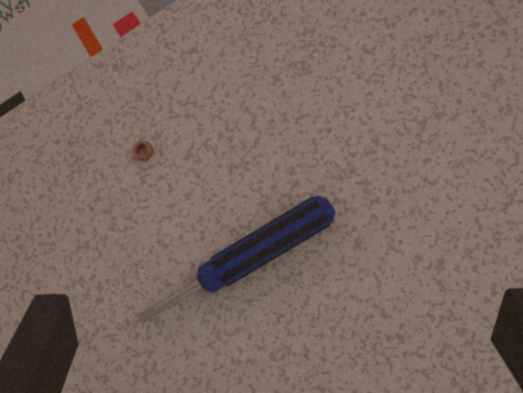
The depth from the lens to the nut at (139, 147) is 26.1 cm.
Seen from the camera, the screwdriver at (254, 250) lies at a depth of 23.0 cm.
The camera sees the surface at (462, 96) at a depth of 24.7 cm.
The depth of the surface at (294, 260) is 24.1 cm.
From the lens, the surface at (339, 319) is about 23.3 cm away.
